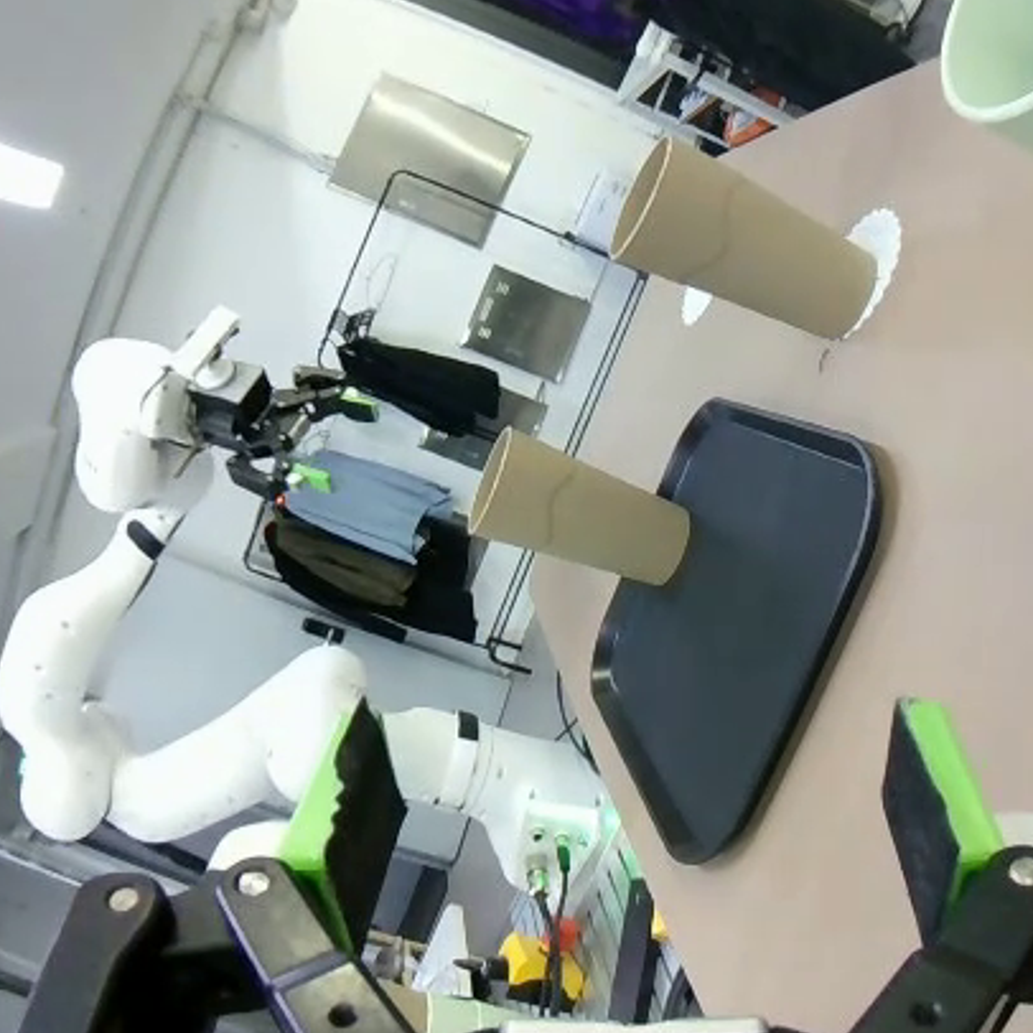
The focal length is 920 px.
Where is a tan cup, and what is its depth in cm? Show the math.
Position in the image: (545, 499)
Edge pixels: (567, 558), (600, 469)
Span in pixels = sqrt((600 - 567)^2 + (558 - 469)^2) = 95 px
Actual span: about 7.0 cm
Distance from the camera = focal length * actual span / span in pixels = 920 * 7.0 / 95 = 67.8 cm
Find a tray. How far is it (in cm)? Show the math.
Position in the image: (708, 660)
Edge pixels: (647, 808), (806, 424)
Span in pixels = sqrt((806 - 647)^2 + (808 - 424)^2) = 416 px
Actual span: about 26.4 cm
Distance from the camera = focal length * actual span / span in pixels = 920 * 26.4 / 416 = 58.4 cm
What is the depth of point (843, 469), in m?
0.516
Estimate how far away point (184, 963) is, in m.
0.088
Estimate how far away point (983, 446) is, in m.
0.406
